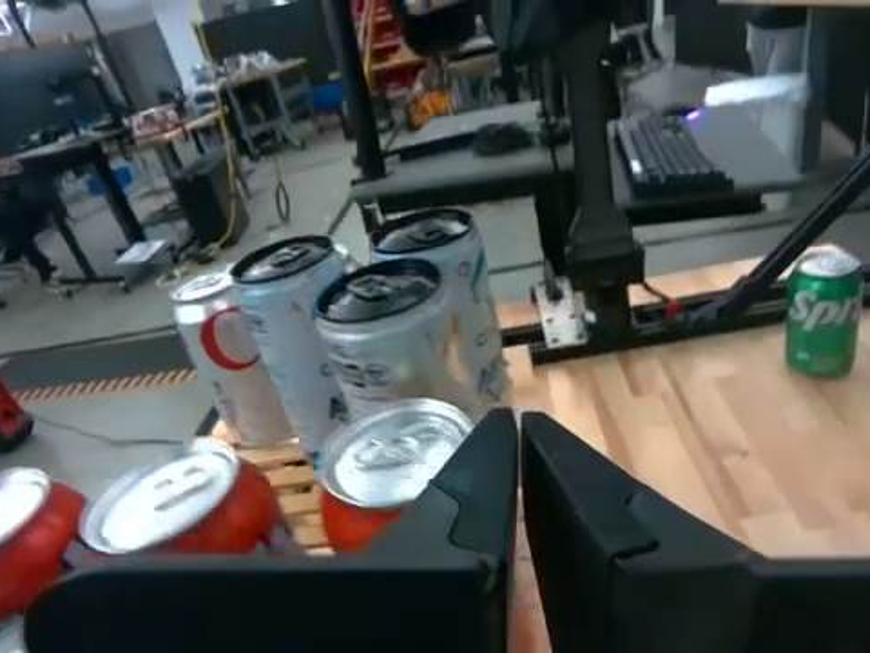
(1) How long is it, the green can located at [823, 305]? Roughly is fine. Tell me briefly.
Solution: Measured end to end, the green can located at [823, 305] is approximately 0.13 m.
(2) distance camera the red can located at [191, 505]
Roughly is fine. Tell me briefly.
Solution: In camera coordinates, the red can located at [191, 505] has a depth of 0.20 m.
